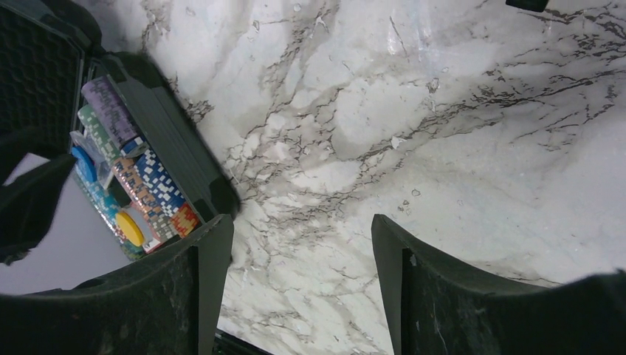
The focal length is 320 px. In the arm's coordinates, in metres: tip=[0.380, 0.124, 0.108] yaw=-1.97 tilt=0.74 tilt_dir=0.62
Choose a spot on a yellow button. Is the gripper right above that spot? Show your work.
Yellow button: at (127, 225)
Going straight down, the gripper lands at: (393, 152)
Gap right in the picture ≈ -0.307 m
Gap up in the picture ≈ -0.153 m
Picture right, in the arm's axes = (cos(yaw), sin(yaw)) = (cos(-1.97), sin(-1.97)) = (-0.389, -0.921)
Picture up, in the arm's axes = (-sin(yaw), cos(yaw)) = (0.921, -0.389)
Move = gap right × picture right + gap up × picture up = -0.307 × (-0.389, -0.921) + (-0.153) × (0.921, -0.389) = (-0.021, 0.342) m
New position = tip + move = (0.380, 0.124) + (-0.021, 0.342) = (0.359, 0.466) m
Length of the move = √((-0.021)² + 0.342²) = 0.343 m
Lined up (within 0.02 m)? 0.343 ≥ 0.02, so no
